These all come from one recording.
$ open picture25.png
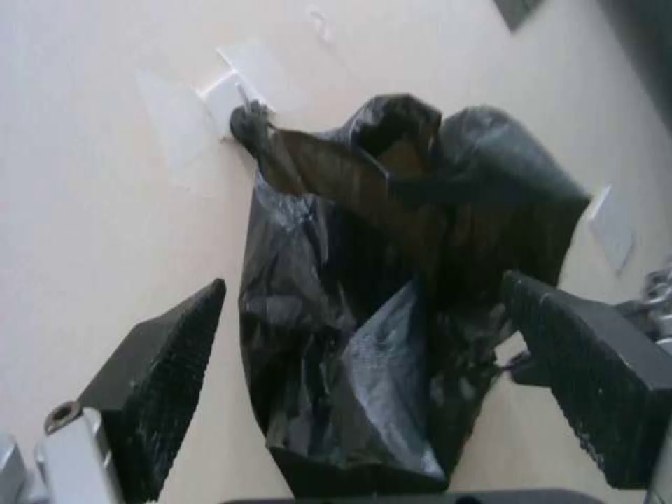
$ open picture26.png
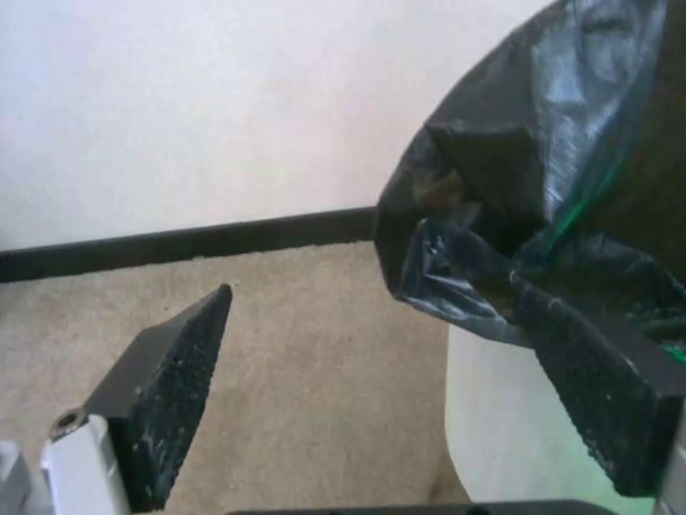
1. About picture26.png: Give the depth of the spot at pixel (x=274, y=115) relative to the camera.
23.5 inches.
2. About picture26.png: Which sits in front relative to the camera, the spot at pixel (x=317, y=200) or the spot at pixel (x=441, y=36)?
The spot at pixel (x=441, y=36).
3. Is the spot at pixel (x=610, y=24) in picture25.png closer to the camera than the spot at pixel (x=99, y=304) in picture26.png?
Yes.
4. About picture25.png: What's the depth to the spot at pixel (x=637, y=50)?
21.5 inches.
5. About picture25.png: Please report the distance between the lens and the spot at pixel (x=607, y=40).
21.5 inches.
